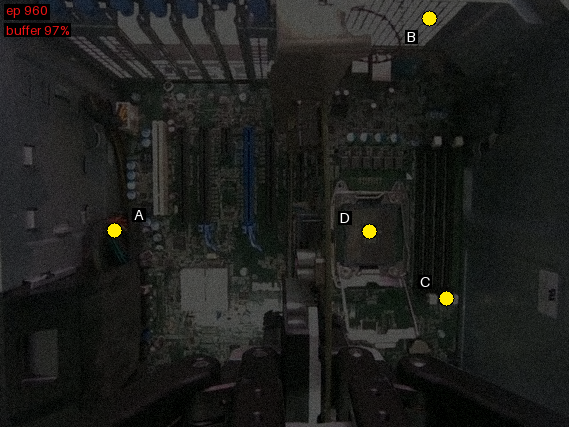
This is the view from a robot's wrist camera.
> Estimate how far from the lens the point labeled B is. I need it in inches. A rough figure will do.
10in.
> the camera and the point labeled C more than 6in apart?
Yep.
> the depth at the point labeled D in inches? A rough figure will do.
13in.
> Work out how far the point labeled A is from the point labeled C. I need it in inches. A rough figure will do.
12in.
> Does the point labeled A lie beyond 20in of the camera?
Nope.
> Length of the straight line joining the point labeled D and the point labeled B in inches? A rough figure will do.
7in.
